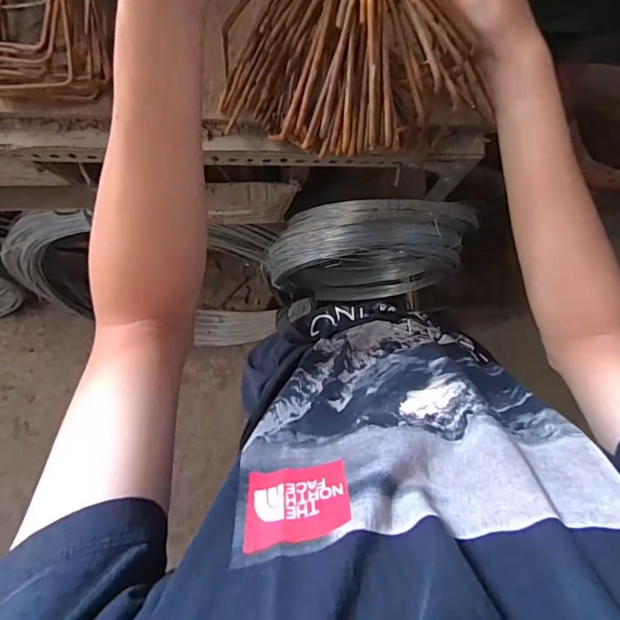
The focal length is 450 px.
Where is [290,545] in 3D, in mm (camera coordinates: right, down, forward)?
(-5, 101, 219)

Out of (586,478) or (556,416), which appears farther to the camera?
(556,416)

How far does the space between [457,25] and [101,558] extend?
348 mm

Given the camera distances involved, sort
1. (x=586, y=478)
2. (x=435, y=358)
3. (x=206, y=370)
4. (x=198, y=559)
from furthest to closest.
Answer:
(x=206, y=370) > (x=435, y=358) > (x=586, y=478) > (x=198, y=559)

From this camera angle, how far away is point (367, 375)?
14.37 inches

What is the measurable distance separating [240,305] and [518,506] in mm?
1312

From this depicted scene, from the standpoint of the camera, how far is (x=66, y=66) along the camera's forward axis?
0.437 m

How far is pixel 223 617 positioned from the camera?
0.199 m

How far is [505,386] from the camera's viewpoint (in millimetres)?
369

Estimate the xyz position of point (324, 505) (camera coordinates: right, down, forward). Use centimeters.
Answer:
(1.0, 9.2, 23.7)

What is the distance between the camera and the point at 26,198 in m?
0.851

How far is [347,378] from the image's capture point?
362 mm

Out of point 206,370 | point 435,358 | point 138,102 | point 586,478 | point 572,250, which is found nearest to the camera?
point 586,478

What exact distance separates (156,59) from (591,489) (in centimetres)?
34.3

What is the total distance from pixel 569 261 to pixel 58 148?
518 millimetres

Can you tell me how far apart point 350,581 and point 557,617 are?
8.3cm

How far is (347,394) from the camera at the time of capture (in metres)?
0.347

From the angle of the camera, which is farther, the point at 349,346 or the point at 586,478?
the point at 349,346

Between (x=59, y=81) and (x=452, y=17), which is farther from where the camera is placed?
(x=59, y=81)

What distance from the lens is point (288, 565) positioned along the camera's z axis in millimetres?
210

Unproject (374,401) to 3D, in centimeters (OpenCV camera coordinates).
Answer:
(4.9, 6.2, 32.7)

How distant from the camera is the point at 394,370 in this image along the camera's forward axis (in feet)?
1.202

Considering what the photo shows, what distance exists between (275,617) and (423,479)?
4.01 inches
